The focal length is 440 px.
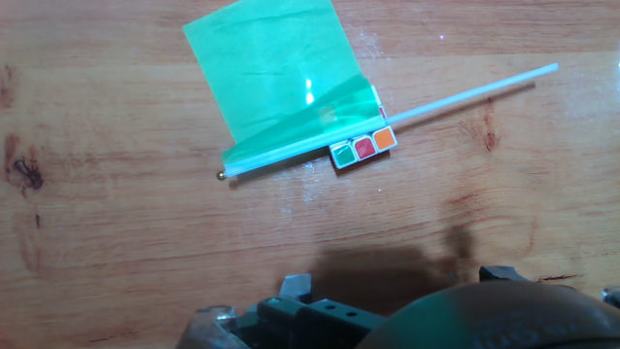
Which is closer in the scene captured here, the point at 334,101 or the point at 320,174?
the point at 334,101

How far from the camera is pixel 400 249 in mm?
426

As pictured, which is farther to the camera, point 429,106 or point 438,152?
point 438,152

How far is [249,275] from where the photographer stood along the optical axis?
42.6cm

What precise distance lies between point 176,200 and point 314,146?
153 mm

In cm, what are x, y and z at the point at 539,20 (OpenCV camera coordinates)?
(21.9, -14.6, 41.9)

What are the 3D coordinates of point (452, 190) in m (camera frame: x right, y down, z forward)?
(0.138, 0.015, 0.424)

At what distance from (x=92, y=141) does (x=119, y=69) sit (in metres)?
0.073

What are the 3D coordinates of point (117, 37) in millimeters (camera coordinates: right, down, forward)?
(-184, -131, 425)

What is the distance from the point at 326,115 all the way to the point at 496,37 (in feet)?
0.622

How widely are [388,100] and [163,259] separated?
0.264 m

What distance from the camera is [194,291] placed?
42.6 cm

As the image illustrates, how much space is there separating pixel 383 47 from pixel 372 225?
17.1 centimetres

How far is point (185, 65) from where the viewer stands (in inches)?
16.74

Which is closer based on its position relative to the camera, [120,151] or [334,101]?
[334,101]

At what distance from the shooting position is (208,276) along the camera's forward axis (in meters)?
0.426

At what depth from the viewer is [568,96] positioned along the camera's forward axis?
42.0cm

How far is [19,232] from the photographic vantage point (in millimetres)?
425

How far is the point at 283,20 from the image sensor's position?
0.423 metres

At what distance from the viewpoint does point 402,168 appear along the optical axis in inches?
16.71

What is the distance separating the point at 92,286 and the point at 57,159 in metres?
0.125
